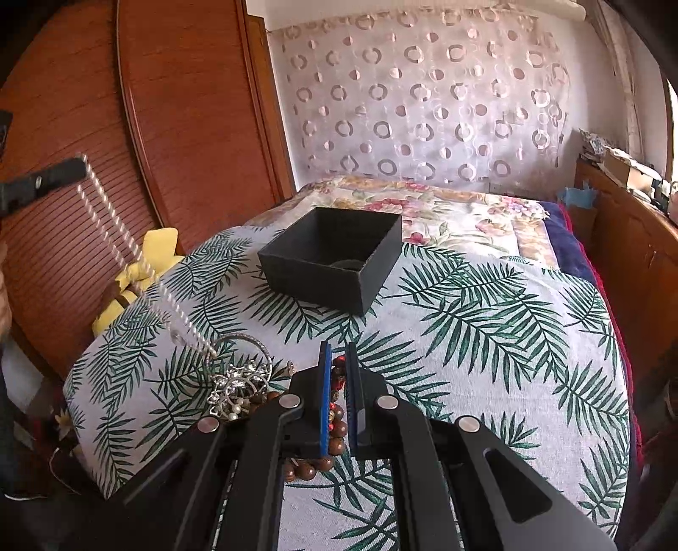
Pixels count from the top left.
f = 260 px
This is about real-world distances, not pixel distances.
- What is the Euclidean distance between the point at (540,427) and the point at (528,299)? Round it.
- 6in
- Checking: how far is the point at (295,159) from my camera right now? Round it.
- 88in
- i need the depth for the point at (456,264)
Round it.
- 12in
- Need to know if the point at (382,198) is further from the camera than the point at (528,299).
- yep
